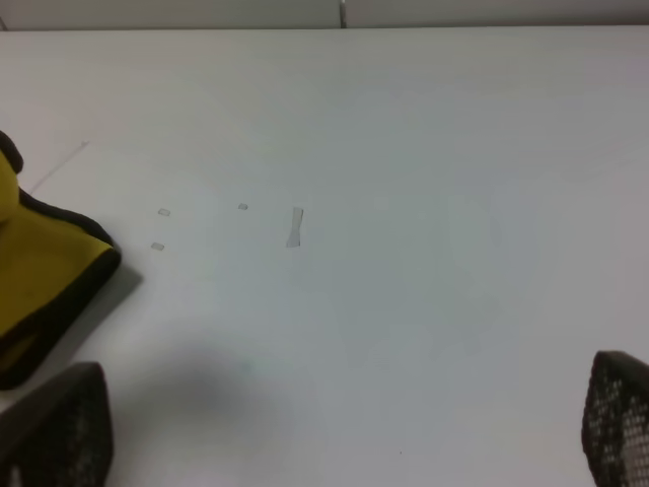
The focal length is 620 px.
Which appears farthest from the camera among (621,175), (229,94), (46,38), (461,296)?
(46,38)

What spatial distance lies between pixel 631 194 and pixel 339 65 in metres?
0.291

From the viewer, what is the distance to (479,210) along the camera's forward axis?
18.54 inches

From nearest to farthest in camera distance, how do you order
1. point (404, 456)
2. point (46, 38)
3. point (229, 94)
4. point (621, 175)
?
point (404, 456) < point (621, 175) < point (229, 94) < point (46, 38)

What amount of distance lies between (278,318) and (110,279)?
0.428 ft

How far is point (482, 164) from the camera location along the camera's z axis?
1.652 ft

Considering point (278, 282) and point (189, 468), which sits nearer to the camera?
point (189, 468)

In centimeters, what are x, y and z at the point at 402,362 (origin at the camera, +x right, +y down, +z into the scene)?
(4.8, 7.5, 39.2)

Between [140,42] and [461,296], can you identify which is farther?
[140,42]

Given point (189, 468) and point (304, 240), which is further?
point (304, 240)

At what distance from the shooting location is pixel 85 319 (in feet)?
1.416

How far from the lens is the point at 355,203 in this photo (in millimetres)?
487

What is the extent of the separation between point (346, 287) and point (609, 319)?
0.172 meters

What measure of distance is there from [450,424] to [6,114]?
0.499 m

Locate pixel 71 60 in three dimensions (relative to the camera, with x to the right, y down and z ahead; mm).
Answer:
(-264, -190, 645)

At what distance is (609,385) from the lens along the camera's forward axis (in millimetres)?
100

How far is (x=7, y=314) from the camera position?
0.359m

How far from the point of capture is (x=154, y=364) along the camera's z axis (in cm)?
40.5

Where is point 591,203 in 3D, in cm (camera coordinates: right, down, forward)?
(19.8, -3.0, 46.7)

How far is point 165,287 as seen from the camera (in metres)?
0.446

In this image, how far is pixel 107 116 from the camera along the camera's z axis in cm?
58.1

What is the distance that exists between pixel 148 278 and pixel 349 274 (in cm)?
14.7

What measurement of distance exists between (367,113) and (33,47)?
37.8 centimetres
